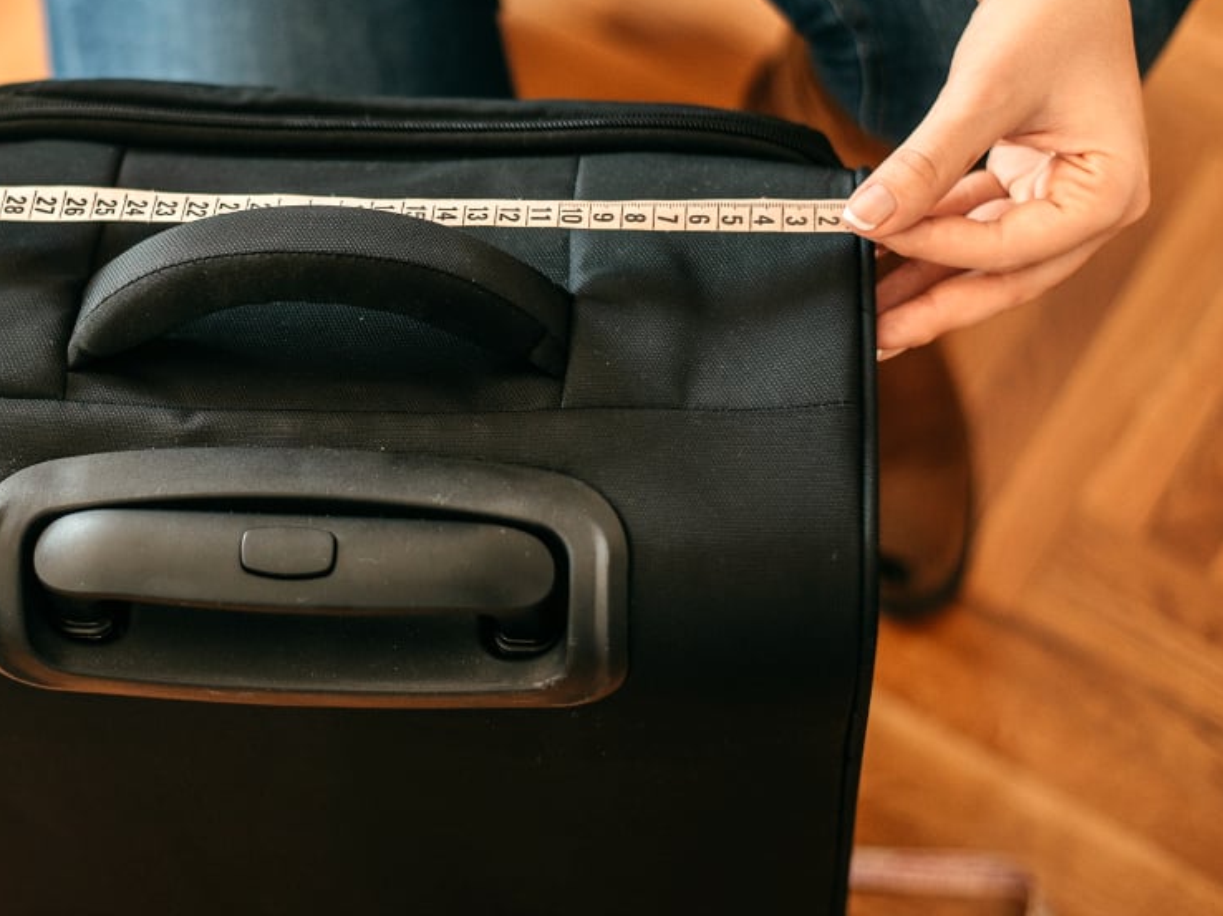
How far is the measuring tape near (237, 204) located from the brown shoe near (900, 395) (inches)?
18.6 inches
the depth at the measuring tape near (237, 204) (inches)?
27.1 inches
distance camera the suitcase zipper near (360, 126)
Use inches.
27.8 inches
Please report the distance between the lens and the brown shoe near (900, 395). Use inches.
41.4 inches
Pixel (880, 33) or pixel (632, 512), farther from camera?
Pixel (880, 33)
